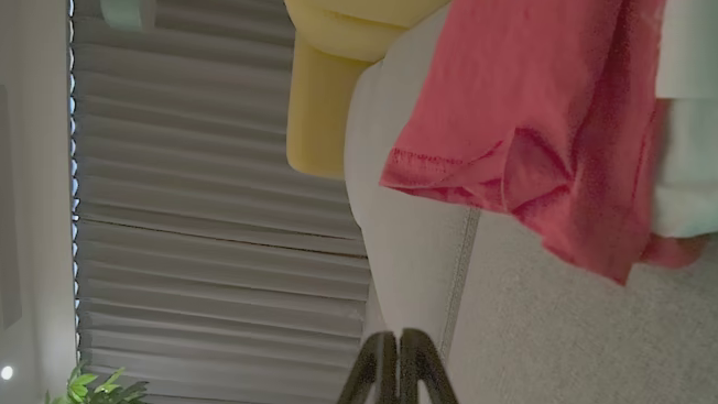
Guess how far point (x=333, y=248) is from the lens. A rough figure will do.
roughly 13 feet
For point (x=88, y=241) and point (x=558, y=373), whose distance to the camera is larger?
point (x=88, y=241)
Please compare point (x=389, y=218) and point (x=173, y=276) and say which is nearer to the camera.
point (x=389, y=218)
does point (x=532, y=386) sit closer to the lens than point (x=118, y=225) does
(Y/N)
Y
